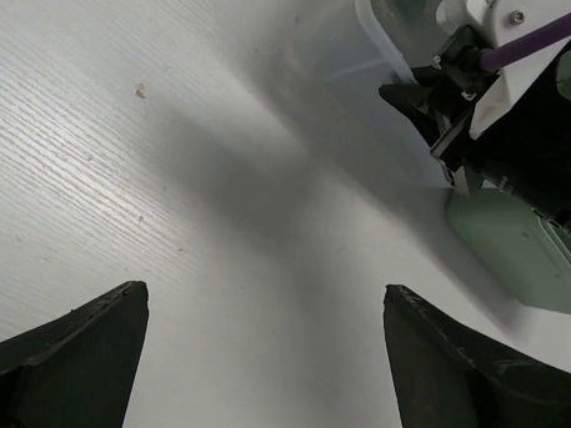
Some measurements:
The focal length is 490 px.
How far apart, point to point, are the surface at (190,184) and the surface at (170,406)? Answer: about 5.9 inches
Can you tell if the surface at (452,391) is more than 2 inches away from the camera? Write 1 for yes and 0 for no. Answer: 1
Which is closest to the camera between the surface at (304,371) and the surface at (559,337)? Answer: the surface at (304,371)
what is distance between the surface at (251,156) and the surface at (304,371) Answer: about 6.8 inches
